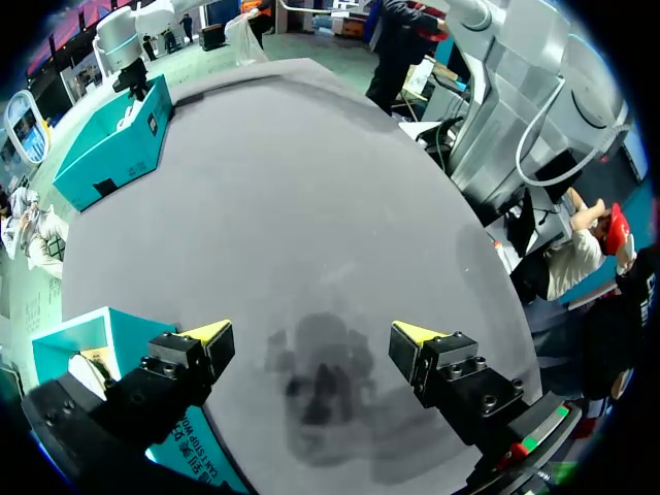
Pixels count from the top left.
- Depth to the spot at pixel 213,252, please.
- 0.309m
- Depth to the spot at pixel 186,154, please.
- 0.398m
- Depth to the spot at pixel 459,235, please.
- 0.368m
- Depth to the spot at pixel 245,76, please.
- 0.603m
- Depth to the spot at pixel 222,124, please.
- 0.452m
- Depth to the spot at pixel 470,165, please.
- 0.610m
